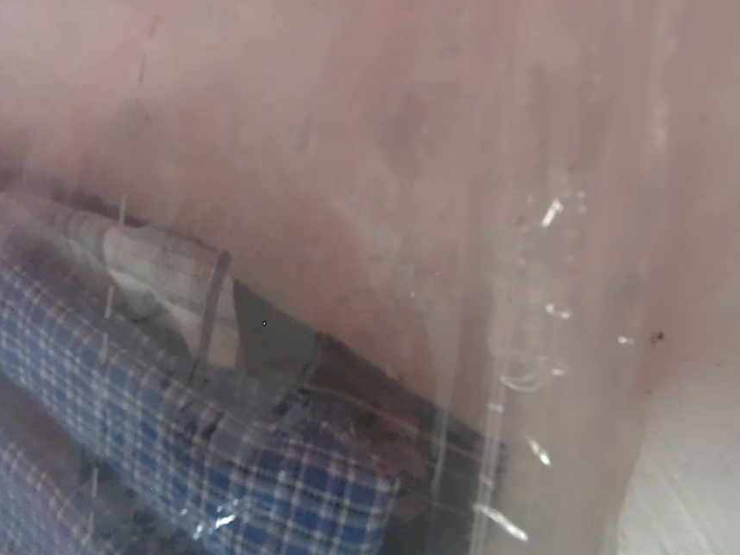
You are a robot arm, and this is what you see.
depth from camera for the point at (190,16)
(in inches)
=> About 6.0 inches
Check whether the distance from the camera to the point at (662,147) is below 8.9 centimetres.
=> No
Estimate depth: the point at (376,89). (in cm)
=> About 13.7 centimetres
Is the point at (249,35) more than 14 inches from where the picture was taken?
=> No
